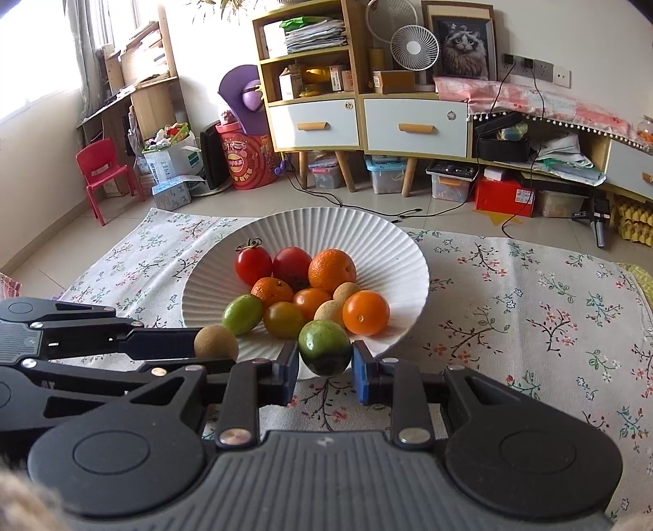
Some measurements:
Need depth of the spot at pixel [338, 108] from the camera. A rough figure will do.
Estimated at 38 inches.
Is the spot at pixel [503, 318] nearer to the camera than the spot at pixel [178, 230], or the other way round?
The spot at pixel [503, 318] is the nearer one.
Under 20 inches from the camera, the spot at pixel [366, 284]? Answer yes or no.
Yes
What's the depth to the spot at pixel [403, 183]? A rough figure will do.
44 inches from the camera.
